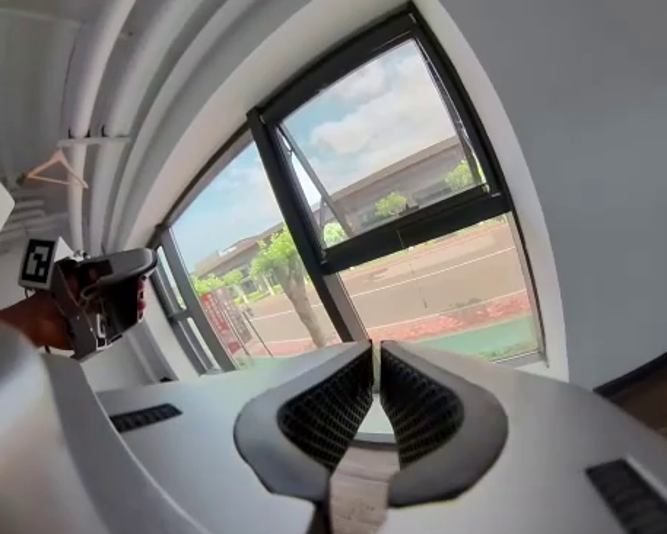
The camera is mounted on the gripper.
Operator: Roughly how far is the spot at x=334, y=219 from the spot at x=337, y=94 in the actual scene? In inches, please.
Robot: 24.2 inches
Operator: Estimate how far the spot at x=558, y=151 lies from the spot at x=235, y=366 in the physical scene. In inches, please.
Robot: 112.0 inches
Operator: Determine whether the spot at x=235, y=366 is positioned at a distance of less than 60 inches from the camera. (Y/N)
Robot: N
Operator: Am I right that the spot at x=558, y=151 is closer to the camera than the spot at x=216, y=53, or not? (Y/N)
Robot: Y
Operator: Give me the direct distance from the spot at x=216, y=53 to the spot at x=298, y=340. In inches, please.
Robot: 68.3 inches
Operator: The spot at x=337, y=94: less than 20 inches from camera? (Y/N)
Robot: N
